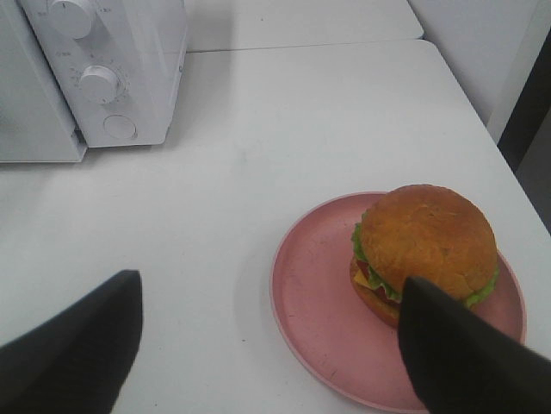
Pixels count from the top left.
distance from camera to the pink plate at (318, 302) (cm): 35.5
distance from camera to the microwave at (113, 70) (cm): 44.8
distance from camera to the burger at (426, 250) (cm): 28.8
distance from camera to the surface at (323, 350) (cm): 32.9
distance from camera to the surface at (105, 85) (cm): 44.3
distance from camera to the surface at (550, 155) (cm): 115.2
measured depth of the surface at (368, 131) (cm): 52.5
